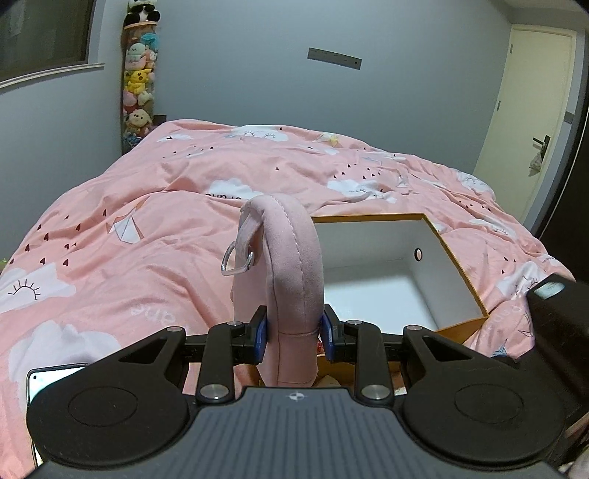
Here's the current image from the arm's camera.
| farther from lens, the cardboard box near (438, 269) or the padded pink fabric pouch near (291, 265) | the cardboard box |
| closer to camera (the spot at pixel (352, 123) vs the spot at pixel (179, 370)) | the spot at pixel (179, 370) |
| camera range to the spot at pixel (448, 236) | 59.1 centimeters |
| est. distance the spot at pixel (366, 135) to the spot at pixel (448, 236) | 181.9 centimeters |
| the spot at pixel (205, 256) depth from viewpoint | 38.7 centimeters |
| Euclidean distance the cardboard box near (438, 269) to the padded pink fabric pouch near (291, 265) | 37.1 centimeters |
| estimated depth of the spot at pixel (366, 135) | 214.9 centimeters |
